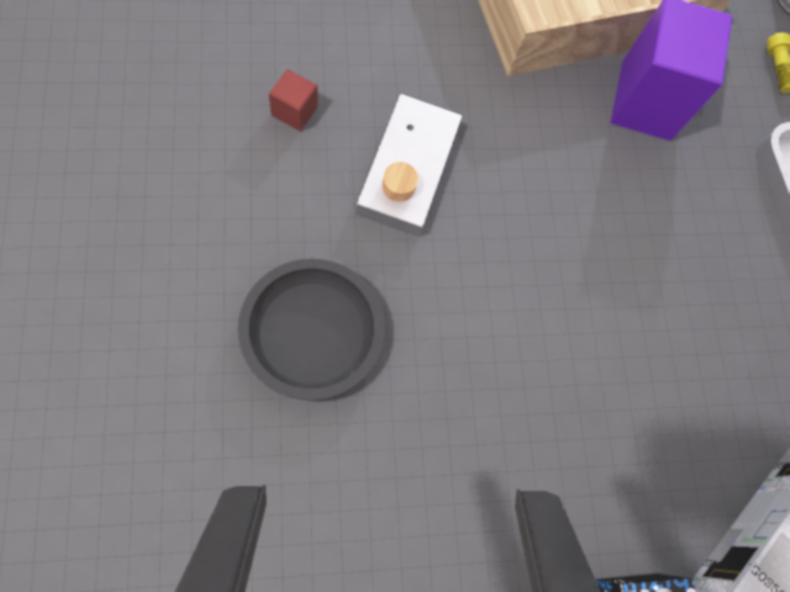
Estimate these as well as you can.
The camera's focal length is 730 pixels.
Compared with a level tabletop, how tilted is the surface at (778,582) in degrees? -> 0
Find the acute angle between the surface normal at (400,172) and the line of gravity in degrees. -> 0
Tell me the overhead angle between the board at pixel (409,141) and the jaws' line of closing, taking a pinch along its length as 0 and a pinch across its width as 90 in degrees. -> 72
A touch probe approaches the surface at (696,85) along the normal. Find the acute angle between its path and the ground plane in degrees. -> 0
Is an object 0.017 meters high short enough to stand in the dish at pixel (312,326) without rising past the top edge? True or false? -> false
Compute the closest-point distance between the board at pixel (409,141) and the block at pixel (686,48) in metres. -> 0.086
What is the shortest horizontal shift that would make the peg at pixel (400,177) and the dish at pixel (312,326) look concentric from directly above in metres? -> 0.085
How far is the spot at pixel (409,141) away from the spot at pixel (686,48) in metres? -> 0.143
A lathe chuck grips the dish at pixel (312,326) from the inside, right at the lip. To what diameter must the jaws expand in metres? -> 0.058
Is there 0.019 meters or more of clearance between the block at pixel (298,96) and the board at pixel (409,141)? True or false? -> true
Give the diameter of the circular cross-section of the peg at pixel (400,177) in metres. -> 0.017
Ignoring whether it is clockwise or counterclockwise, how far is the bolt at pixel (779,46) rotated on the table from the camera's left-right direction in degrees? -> 89
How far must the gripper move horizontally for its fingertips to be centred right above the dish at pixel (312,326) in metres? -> 0.085
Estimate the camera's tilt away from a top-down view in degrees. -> 19
